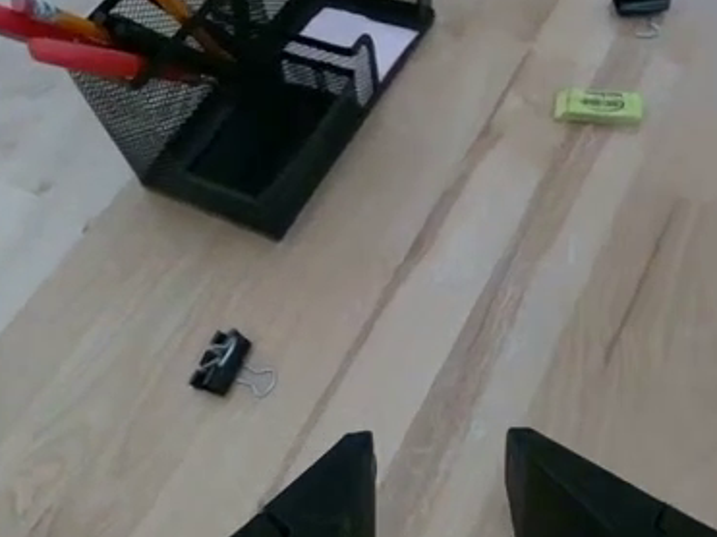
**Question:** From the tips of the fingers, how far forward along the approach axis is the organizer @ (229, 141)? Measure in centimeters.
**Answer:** 30.8 cm

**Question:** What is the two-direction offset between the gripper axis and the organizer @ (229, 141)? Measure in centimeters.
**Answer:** 10.3 cm left; 3.9 cm up

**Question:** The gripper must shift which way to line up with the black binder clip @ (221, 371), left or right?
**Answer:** Left

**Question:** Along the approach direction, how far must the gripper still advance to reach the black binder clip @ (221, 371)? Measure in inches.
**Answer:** 7.7 in

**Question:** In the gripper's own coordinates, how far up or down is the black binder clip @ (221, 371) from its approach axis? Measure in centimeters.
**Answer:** 6.7 cm down

